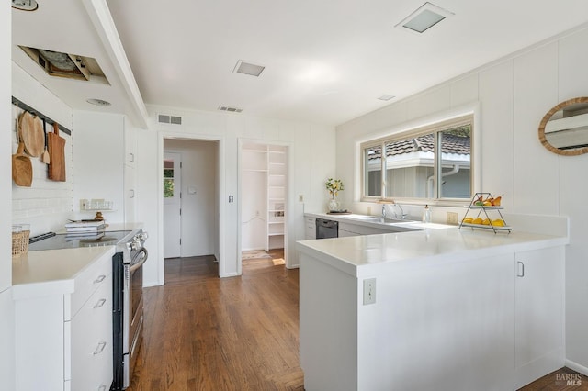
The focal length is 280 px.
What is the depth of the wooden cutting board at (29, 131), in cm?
193.8
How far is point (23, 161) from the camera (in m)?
1.81
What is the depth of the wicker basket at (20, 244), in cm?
140.8
